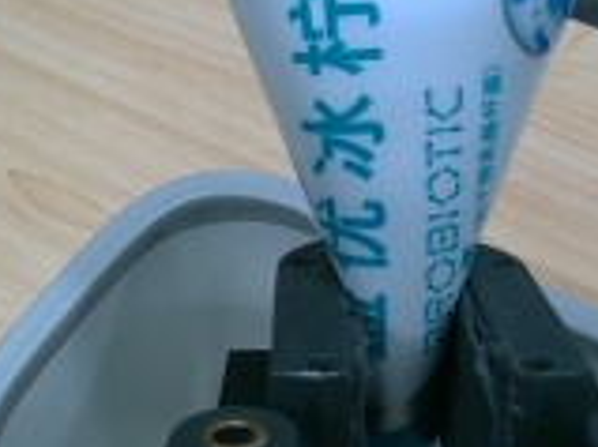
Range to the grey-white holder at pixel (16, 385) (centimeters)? 12.3 centimeters
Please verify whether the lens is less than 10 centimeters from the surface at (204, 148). no
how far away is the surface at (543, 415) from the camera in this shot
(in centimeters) 7.4 centimeters
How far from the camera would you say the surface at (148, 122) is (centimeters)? 30.8 centimeters
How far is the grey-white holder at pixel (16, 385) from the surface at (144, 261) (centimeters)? 3.1 centimeters
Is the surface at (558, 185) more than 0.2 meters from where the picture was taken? yes
